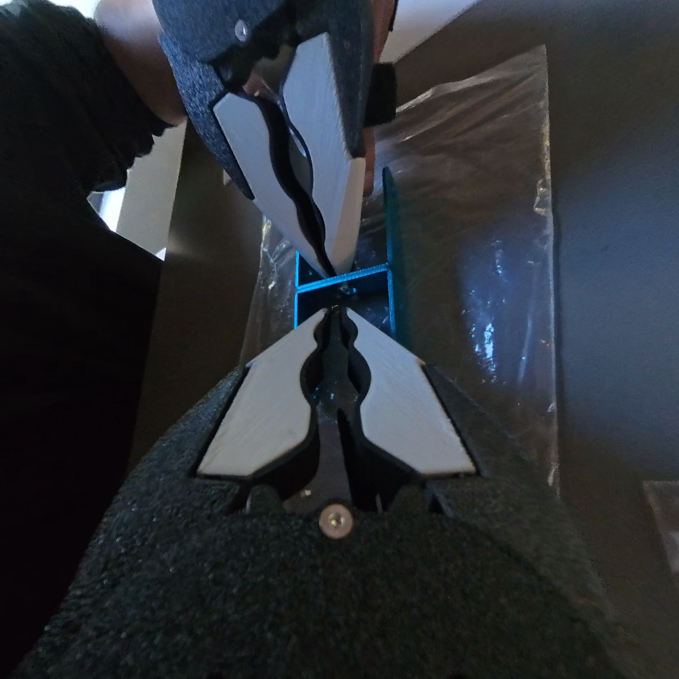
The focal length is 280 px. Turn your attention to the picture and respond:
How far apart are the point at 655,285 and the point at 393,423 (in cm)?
11.9

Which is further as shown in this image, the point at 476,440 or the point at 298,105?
the point at 298,105

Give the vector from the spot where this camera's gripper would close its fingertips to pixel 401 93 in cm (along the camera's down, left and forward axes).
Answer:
(-14.8, -4.2, 3.7)

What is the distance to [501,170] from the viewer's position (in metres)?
0.146

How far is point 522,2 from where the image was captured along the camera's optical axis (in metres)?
0.162

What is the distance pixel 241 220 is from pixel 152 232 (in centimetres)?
176.8

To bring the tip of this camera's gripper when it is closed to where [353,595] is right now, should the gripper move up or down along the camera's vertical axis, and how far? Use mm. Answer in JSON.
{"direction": "down", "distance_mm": 54}

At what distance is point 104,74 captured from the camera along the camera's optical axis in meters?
0.273

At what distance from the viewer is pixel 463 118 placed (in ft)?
0.535

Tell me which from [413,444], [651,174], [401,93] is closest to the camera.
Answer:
[413,444]

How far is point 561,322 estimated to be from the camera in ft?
0.394

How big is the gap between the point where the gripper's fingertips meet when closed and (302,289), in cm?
2.4

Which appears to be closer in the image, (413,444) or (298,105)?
(413,444)

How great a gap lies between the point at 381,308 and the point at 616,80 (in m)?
0.147

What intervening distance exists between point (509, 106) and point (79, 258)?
13.31 inches

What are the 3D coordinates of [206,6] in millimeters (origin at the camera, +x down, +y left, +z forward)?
(-128, 51, 110)

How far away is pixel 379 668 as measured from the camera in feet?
0.121

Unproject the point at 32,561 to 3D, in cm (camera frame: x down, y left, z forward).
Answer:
(14.5, 20.0, 18.6)

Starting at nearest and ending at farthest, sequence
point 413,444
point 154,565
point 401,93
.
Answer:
point 154,565 < point 413,444 < point 401,93

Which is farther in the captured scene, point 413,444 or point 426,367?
point 426,367

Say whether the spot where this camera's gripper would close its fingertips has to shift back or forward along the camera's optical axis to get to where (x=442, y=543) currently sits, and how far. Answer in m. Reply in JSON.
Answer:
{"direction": "back", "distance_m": 0.104}

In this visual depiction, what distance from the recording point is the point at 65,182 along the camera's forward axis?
26.1cm

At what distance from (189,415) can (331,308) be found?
3.97 inches

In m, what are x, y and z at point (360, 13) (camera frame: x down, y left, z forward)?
(-0.112, -0.007, 0.098)

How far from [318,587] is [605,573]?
0.117 m

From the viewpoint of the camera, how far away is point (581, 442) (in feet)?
0.356

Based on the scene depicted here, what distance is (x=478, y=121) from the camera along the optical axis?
158 millimetres
